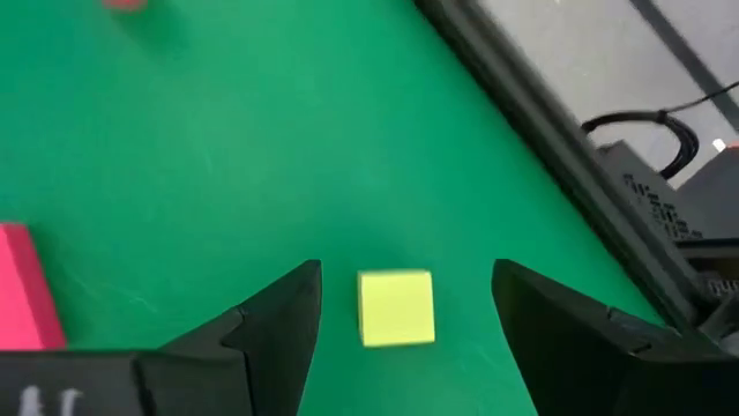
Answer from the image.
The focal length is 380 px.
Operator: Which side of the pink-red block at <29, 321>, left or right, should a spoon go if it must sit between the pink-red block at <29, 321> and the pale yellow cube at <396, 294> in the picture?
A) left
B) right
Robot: B)
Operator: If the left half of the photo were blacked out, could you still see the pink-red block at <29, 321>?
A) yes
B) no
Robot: B)
